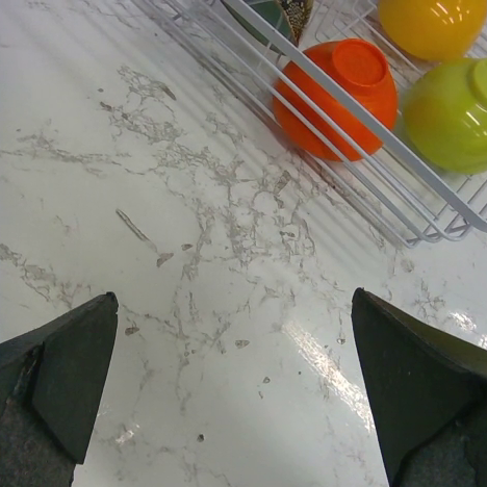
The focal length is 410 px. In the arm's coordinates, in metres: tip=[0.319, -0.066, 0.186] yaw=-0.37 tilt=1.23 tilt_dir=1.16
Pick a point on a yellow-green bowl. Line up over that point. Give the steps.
Yellow-green bowl: at (466, 113)
Going straight down, the gripper lands at: (210, 352)
Offset right in the image: about 0.200 m
Offset up in the image: about 0.183 m
Image right, in the arm's axes = (cos(yaw), sin(yaw)) = (cos(-0.37), sin(-0.37)) = (0.932, -0.362)
Image up, in the arm's axes = (-sin(yaw), cos(yaw)) = (0.362, 0.932)
Move = offset right * image right + offset up * image up = 0.200 * (0.932, -0.362) + 0.183 * (0.362, 0.932) = (0.253, 0.098) m
Goal = tip + move = (0.319, -0.066) + (0.253, 0.098) = (0.572, 0.032) m
Length of the move = sqrt(0.253^2 + 0.098^2) = 0.271 m
Lined up already (within 0.02 m)? 0.271 >= 0.02, so no
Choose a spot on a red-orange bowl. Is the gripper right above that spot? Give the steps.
Red-orange bowl: at (360, 67)
Going straight down, the gripper lands at: (210, 352)
Offset right in the image: about 0.110 m
Offset up in the image: about 0.212 m
Image right, in the arm's axes = (cos(yaw), sin(yaw)) = (cos(-0.37), sin(-0.37)) = (0.932, -0.362)
Image up, in the arm's axes = (-sin(yaw), cos(yaw)) = (0.362, 0.932)
Move = offset right * image right + offset up * image up = 0.110 * (0.932, -0.362) + 0.212 * (0.362, 0.932) = (0.179, 0.158) m
Goal = tip + move = (0.319, -0.066) + (0.179, 0.158) = (0.498, 0.092) m
Length of the move = sqrt(0.179^2 + 0.158^2) = 0.239 m
Lined up (within 0.02 m)? 0.239 >= 0.02, so no
